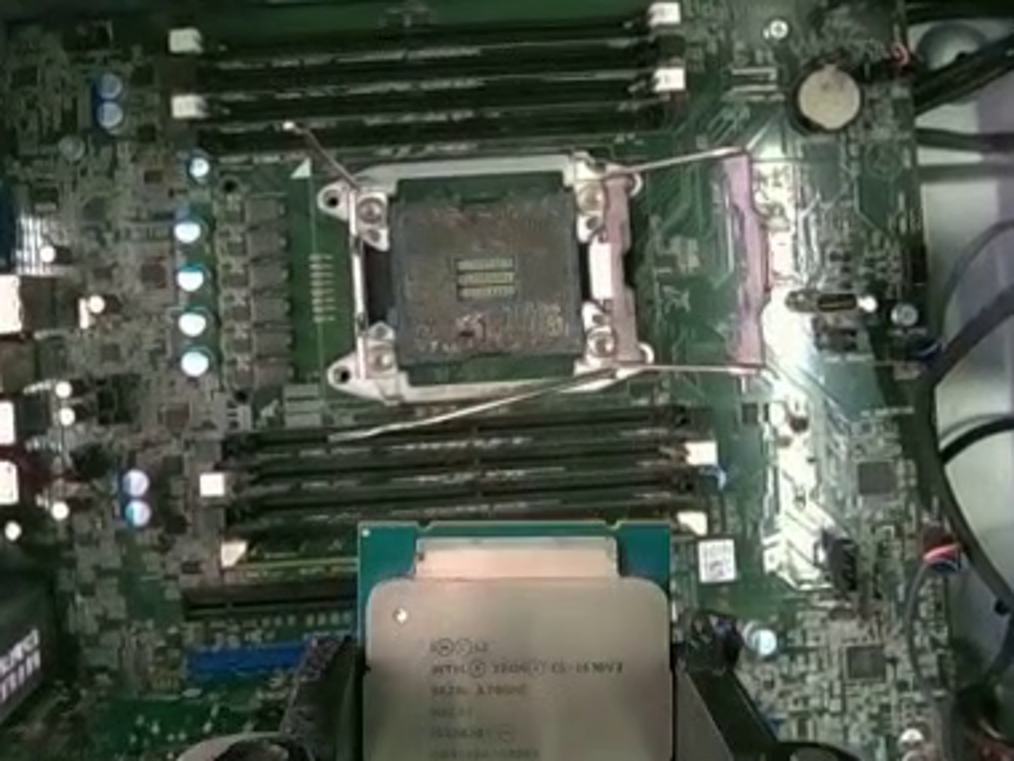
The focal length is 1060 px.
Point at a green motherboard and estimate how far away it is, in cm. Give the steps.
Location: (553, 257)
Opposite edges: (59, 413), (894, 387)
Span in pixels = √((894 - 59)² + (413 - 387)²) = 835 px
True span ≈ 26.4 cm
Depth = focal length × true span / span in pixels = 1060 × 26.4 / 835 = 33.5 cm
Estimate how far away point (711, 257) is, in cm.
34.1
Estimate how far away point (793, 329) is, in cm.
34.1
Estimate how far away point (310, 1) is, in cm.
33.8
